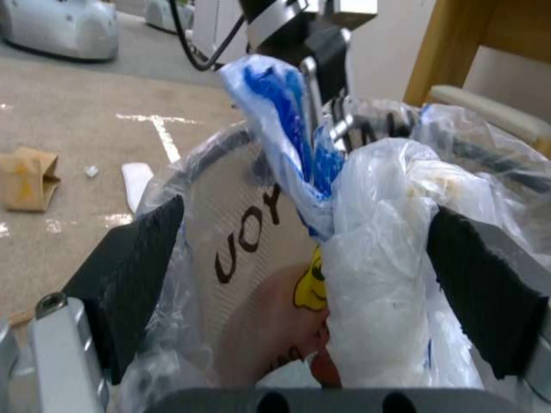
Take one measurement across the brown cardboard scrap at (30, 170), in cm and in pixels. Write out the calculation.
Real size ≈ 14.9 cm
Edges: (30, 148), (30, 211)
Apparent size = 211 − 148 = 63 px
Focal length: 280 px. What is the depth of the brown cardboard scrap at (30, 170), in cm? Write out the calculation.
Depth = focal length × real size / apparent size = 280 × 14.9 / 63 = 66.2 cm
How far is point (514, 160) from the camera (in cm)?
17.3
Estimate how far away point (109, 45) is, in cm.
160.1
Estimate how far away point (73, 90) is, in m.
1.23
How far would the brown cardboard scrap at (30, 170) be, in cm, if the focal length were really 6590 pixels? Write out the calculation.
Depth = focal length × real size / apparent size = 6590 × 14.9 / 63 = 1558.6 cm
